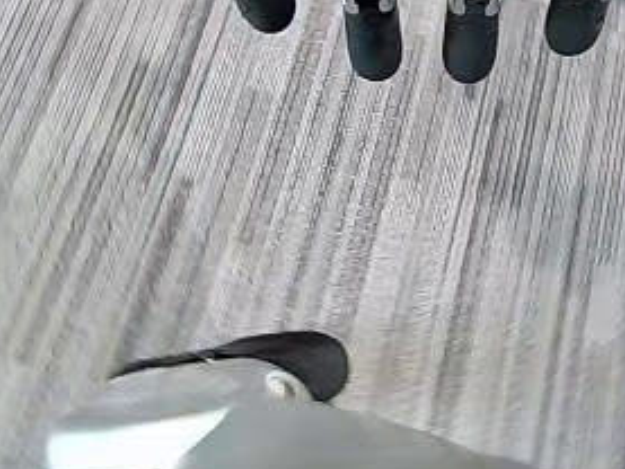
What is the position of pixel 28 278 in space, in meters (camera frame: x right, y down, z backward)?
(-0.204, 0.029, -0.576)

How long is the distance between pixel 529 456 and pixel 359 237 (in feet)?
0.719

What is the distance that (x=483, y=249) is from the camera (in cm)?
57.8

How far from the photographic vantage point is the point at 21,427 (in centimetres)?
56.3

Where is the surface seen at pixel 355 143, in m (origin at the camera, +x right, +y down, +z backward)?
(0.036, -0.077, -0.588)

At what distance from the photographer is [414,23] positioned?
60.6cm

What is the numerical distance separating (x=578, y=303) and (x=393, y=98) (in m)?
0.236

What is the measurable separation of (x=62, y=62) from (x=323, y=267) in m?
0.261

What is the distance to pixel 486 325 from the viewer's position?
569mm

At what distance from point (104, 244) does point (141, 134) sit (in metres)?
0.089

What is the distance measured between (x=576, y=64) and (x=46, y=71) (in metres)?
0.444

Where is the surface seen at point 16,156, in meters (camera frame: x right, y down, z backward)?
(-0.220, -0.062, -0.586)

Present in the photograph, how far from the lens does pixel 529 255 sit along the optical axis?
0.577 metres

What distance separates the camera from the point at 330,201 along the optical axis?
0.582 metres

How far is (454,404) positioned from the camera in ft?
1.837

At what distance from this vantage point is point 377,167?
586 mm

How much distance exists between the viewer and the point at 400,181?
0.585 meters

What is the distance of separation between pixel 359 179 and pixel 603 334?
0.799 ft
